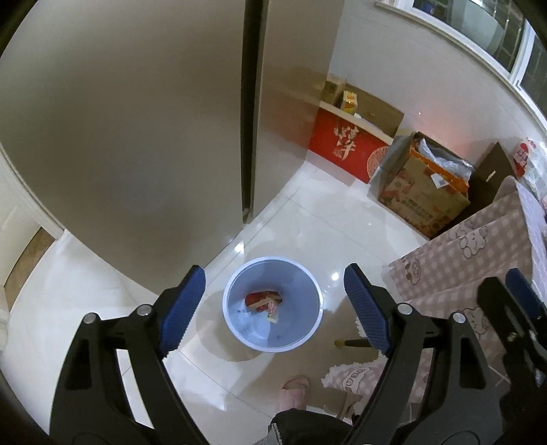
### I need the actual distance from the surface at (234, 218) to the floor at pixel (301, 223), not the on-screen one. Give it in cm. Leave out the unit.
32.1

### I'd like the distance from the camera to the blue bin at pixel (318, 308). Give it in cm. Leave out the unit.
48.1

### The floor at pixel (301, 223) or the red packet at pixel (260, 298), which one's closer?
red packet

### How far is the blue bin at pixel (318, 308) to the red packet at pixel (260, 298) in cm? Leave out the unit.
27.5

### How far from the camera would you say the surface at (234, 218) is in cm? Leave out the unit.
73.3

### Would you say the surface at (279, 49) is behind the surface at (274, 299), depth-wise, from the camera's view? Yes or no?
No

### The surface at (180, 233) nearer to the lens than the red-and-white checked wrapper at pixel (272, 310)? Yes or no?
Yes

